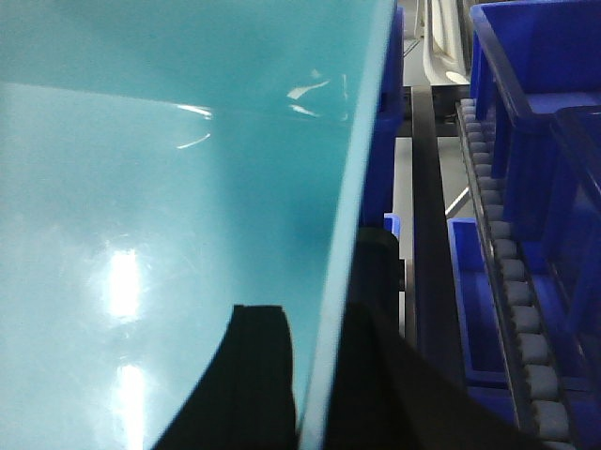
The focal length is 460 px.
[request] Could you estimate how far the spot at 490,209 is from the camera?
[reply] Approximately 0.630 m.
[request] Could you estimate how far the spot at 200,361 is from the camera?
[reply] Approximately 0.183 m.
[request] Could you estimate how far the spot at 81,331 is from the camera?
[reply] Approximately 0.188 m.
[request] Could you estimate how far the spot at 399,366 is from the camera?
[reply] Approximately 0.082 m.
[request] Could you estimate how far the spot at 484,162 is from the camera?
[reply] Approximately 0.699 m.
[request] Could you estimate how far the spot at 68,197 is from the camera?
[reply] Approximately 0.205 m.
